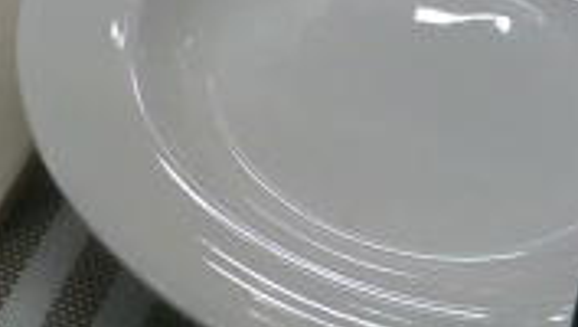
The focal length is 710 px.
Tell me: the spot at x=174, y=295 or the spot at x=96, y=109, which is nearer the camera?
spot at x=174, y=295

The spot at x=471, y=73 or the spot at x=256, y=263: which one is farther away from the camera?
spot at x=471, y=73

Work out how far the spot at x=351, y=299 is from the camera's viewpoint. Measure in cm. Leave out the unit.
14.4

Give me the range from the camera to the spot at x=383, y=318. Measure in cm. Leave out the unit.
14.2

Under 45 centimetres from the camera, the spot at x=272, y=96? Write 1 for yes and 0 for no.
1

